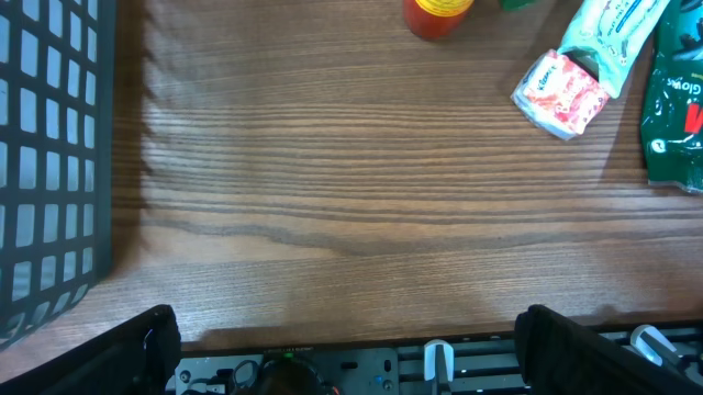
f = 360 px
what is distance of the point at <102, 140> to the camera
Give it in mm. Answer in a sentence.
From the look of it, the point at <102, 140> is 318 mm from the camera.
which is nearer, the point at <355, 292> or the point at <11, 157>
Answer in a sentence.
Between the point at <355, 292> and the point at <11, 157>, the one that comes first in depth is the point at <11, 157>.
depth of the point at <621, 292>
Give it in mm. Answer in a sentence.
The distance from the camera to the point at <621, 292> is 359 mm.
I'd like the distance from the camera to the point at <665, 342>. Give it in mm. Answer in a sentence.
The point at <665, 342> has a depth from the camera of 328 mm.
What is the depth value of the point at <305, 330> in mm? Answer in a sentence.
The distance from the camera to the point at <305, 330> is 348 mm.
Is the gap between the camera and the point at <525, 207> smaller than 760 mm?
Yep.
